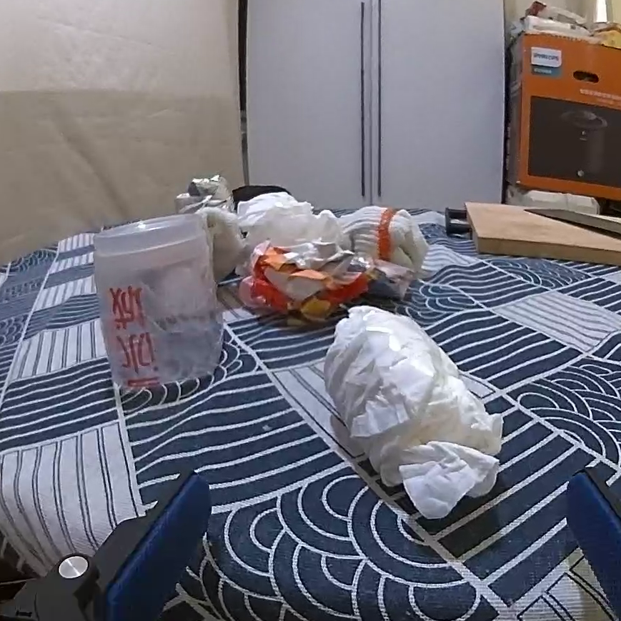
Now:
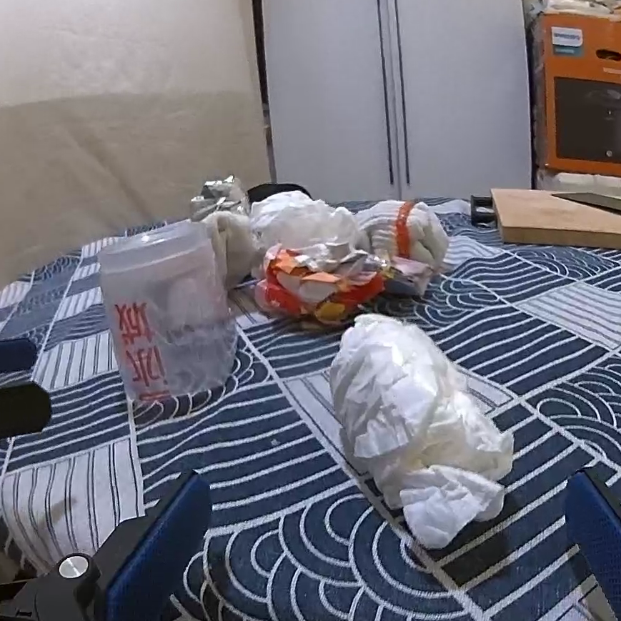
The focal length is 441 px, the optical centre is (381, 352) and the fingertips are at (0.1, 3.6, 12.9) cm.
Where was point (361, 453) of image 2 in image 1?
[359, 432]
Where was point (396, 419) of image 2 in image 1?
[396, 397]
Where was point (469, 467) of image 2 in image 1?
[465, 443]
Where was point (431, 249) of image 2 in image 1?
[411, 254]
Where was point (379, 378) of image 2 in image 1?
[378, 360]
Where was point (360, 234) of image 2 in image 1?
[343, 237]
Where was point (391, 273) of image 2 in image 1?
[374, 274]
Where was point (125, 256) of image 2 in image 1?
[122, 241]
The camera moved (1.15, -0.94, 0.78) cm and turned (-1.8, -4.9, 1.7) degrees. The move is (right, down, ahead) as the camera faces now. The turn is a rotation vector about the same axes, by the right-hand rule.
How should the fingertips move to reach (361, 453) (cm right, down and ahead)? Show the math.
In image 1: (359, 432)
Lens distortion: small
Corrected for the turn = (359, 432) rotated by (1.8, 4.9, -1.7) degrees = (399, 418)
Shift in x = 399 − 361 = 38 px
Pixels from centre = 399 − 381 = 18 px
Depth = (focal length × move right − pixels from centre × move ahead) ÷ shift = (441 × 1.15 − 18 × 0.78) ÷ 38 = (507.15 − 14.04) ÷ 38 = 493.11 ÷ 38 = 13.0 cm
Right of the camera = (x − centre x) × depth ÷ focal length = (361 − 381) × 13.0 ÷ 441 = -0.6 cm
Down from the camera = (y − centre y) × depth ÷ focal length = (453 − 352) × 13.0 ÷ 441 = 3.0 cm
From the fingertips = (right, down, depth) − fingertips = (-0.6, 3.0, 13.0) − (0.1, 3.6, 12.9) = (-0.7, -0.6, 0.1) cm
Would the fingertips close on that exact spot? yes
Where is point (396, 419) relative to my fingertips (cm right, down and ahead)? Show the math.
In image 1: (396, 397)
Lens distortion: small
Corrected for the turn = (396, 397) rotated by (1.8, 4.9, -1.7) degrees = (435, 382)
Shift in x = 435 − 396 = 39 px
Pixels from centre = 435 − 381 = 54 px
Depth = (focal length × move right − pixels from centre × move ahead) ÷ shift = (441 × 1.15 − 54 × 0.78) ÷ 39 = (507.15 − 42.12) ÷ 39 = 465.03 ÷ 39 = 11.9 cm
Right of the camera = (x − centre x) × depth ÷ focal length = (396 − 381) × 11.9 ÷ 441 = 0.4 cm
Down from the camera = (y − centre y) × depth ÷ focal length = (419 − 352) × 11.9 ÷ 441 = 1.8 cm
From the fingertips = (right, down, depth) − fingertips = (0.4, 1.8, 11.9) − (0.1, 3.6, 12.9) = (0.3, -1.8, -1.0) cm
Would the fingertips close on that exact spot? no
